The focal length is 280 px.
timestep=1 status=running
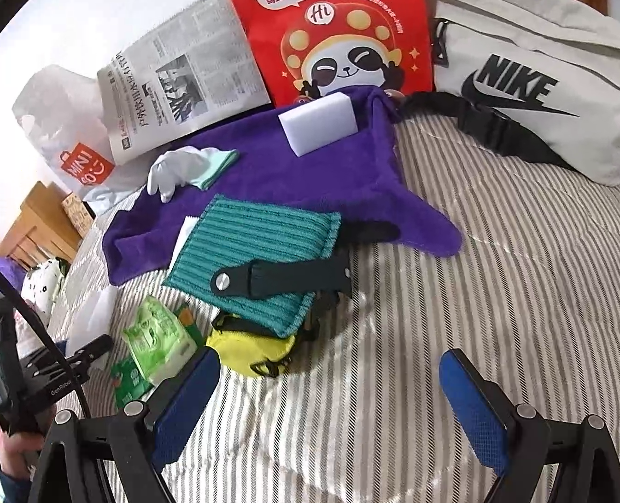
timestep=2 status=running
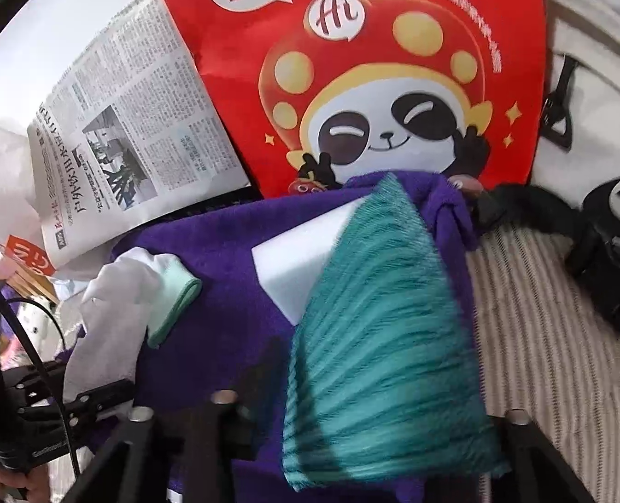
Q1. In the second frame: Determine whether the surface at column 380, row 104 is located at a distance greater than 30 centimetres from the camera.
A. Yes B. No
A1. B

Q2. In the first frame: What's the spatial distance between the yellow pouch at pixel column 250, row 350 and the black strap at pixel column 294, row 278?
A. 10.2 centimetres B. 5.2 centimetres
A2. B

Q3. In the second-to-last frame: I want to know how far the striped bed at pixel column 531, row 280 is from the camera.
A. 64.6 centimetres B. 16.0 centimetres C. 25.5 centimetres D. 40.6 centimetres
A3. B

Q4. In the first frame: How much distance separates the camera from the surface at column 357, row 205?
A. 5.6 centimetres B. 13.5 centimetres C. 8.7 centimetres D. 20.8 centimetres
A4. D

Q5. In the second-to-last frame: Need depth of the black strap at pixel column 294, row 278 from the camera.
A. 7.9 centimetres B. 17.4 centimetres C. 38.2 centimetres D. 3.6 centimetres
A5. B

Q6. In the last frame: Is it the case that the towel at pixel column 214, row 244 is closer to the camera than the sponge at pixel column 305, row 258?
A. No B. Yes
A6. A

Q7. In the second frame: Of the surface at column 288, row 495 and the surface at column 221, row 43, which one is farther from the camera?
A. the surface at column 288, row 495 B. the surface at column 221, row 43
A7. B

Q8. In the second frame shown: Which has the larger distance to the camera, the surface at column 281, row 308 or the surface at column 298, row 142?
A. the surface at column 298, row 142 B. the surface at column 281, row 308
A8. A

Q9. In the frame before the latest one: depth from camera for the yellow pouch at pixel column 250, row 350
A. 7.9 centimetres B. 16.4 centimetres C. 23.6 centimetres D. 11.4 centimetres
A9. B

